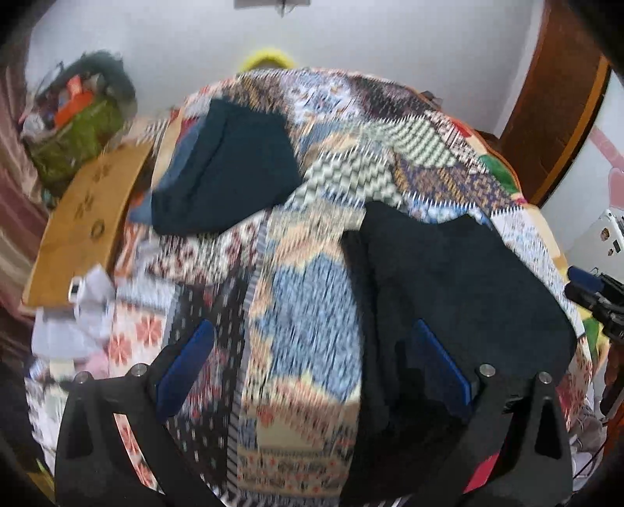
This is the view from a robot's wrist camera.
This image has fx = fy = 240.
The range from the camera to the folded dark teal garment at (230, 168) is 389 millimetres.
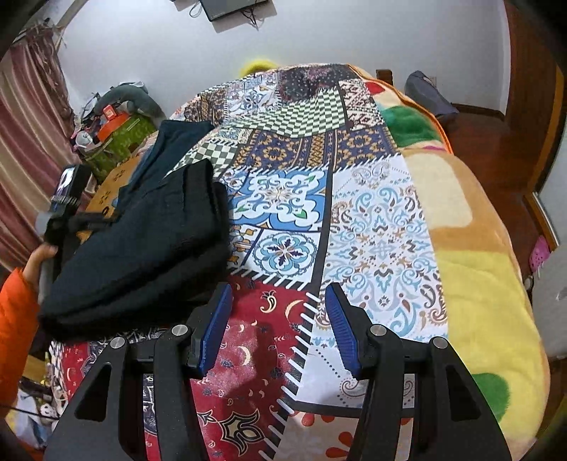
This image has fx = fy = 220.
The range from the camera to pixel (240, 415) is 107 millimetres.
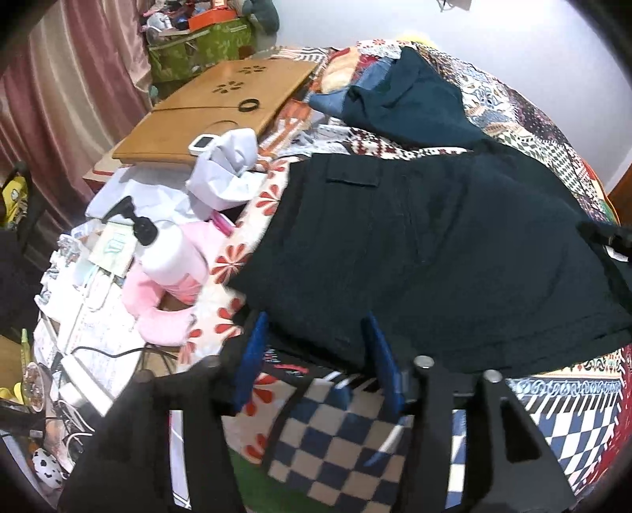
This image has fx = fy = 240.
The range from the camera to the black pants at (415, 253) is 150 millimetres.
